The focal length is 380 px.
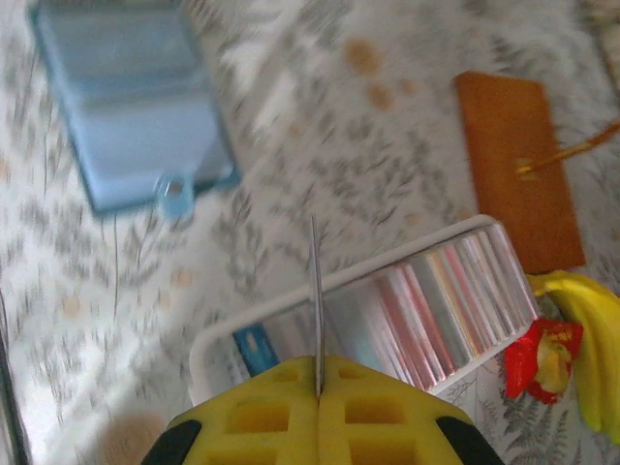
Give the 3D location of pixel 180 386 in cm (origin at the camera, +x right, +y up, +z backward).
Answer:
(-8.7, -10.1, -24.7)

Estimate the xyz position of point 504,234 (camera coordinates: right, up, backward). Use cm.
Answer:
(15.4, -0.2, -30.3)

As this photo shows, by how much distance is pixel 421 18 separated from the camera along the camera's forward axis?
0.399 meters

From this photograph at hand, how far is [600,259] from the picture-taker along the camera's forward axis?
0.432 m

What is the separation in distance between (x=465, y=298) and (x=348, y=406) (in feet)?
0.763

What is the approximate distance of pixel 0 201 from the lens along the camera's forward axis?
0.755 ft

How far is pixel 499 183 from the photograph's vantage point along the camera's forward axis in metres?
0.372

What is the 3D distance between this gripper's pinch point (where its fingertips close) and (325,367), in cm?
1.3

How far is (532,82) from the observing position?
41.9cm

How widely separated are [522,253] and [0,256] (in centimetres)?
41.6

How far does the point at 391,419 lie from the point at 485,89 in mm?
403

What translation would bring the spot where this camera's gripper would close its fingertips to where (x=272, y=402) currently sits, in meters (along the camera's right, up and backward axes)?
(-0.009, 0.004, 0.022)

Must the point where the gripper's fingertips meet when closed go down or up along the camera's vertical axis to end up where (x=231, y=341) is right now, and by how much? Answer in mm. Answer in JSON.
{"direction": "down", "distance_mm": 30}

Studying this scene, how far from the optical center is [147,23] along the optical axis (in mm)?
277

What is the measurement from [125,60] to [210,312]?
0.617 feet

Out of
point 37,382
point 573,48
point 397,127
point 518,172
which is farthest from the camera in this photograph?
point 573,48

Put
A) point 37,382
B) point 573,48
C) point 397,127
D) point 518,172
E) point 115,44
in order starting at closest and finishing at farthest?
point 37,382 < point 115,44 < point 397,127 < point 518,172 < point 573,48

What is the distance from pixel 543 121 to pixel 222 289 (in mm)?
386

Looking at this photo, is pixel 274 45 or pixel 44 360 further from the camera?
pixel 274 45

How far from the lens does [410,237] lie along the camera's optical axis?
33.8cm

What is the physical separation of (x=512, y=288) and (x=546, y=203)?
147mm

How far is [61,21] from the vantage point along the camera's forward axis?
25.5 cm

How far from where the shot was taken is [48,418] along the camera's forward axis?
0.717ft

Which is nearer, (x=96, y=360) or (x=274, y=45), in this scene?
(x=96, y=360)

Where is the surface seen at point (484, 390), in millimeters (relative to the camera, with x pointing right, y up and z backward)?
(154, -142, -336)

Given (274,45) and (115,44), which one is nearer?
(115,44)

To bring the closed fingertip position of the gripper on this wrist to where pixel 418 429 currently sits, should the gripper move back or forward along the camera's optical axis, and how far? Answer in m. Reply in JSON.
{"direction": "back", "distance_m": 0.034}
